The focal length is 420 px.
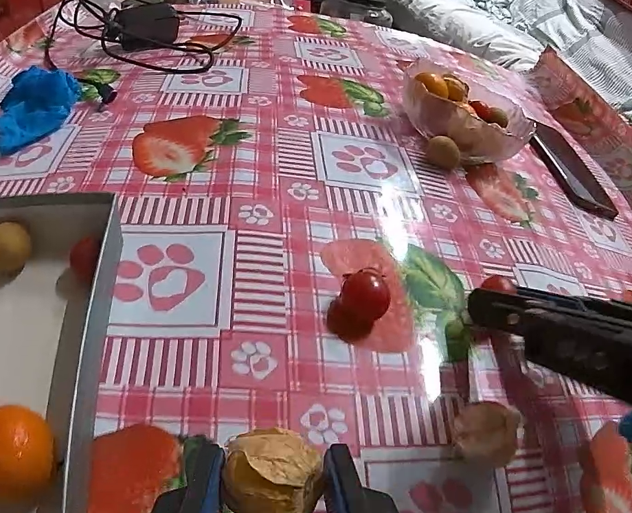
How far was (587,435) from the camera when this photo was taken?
0.186 metres

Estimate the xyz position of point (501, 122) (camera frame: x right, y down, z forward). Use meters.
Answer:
(0.178, -0.137, 0.368)

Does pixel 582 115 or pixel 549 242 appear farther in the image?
pixel 582 115

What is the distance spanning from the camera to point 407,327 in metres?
0.208

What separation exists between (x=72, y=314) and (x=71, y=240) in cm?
4.3

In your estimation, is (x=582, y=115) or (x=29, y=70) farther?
(x=582, y=115)

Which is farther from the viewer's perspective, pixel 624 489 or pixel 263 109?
pixel 263 109

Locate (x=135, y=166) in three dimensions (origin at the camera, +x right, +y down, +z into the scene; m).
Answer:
(-0.115, -0.064, 0.256)

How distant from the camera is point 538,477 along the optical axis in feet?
0.536

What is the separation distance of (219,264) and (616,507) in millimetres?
256

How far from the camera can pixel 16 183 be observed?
0.233 metres

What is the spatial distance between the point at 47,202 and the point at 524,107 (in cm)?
58.7

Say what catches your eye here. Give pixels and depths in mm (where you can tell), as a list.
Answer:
- white tray [84, 323]
- papery husked fruit [273, 488]: 92 mm

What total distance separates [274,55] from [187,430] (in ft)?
1.346

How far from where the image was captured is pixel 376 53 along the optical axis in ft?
1.681

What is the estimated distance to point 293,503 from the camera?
0.093 m

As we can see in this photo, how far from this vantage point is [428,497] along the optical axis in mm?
149

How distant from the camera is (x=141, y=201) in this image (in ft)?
0.768
